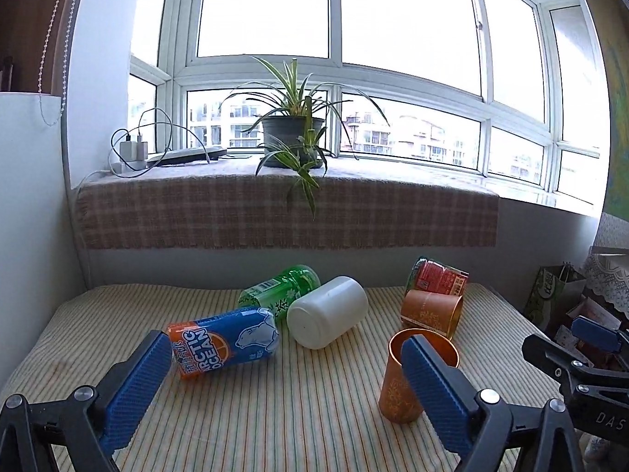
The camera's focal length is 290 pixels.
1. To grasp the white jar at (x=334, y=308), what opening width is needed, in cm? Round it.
7 cm wide.
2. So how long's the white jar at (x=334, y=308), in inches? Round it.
close to 5 in
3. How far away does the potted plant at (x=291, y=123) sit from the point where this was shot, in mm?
Looks like 530 mm.
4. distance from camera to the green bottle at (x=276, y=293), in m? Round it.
About 0.39 m from the camera.
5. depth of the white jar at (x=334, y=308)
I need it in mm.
342 mm or so.
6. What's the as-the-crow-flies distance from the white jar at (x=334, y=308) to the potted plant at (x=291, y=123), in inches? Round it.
I'd say 15 in.
